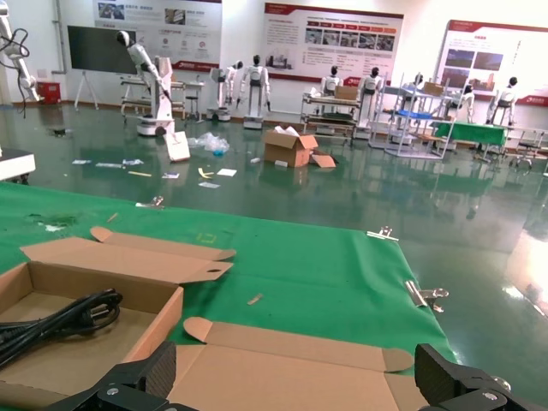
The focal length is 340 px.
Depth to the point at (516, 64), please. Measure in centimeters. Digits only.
627.6
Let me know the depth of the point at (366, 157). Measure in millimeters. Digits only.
5579
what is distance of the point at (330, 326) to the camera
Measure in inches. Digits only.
19.7
